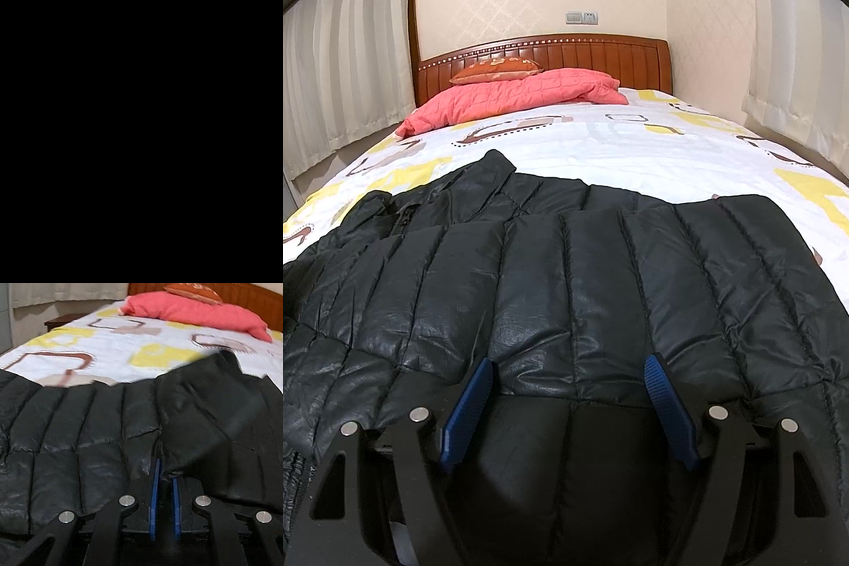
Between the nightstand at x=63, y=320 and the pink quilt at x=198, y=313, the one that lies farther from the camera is the nightstand.
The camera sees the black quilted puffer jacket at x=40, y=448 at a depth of eighteen centimetres.
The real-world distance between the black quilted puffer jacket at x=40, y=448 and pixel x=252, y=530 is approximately nineteen centimetres.
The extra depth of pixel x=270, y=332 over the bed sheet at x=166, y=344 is fifty-four centimetres.
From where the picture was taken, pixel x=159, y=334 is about sixty-seven centimetres away.
